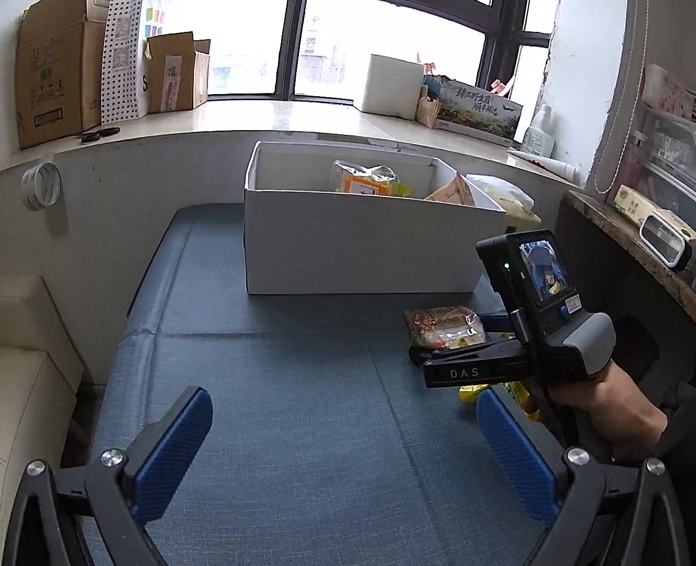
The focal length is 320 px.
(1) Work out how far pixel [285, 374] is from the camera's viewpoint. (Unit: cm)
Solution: 26.4cm.
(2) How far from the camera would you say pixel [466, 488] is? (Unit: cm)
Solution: 19.5cm.
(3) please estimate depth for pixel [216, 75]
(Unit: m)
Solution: 0.805m.
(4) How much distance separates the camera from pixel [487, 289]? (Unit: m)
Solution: 0.417m.
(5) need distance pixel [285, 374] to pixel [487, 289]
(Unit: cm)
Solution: 29.9cm.
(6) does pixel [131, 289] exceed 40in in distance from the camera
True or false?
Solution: False.
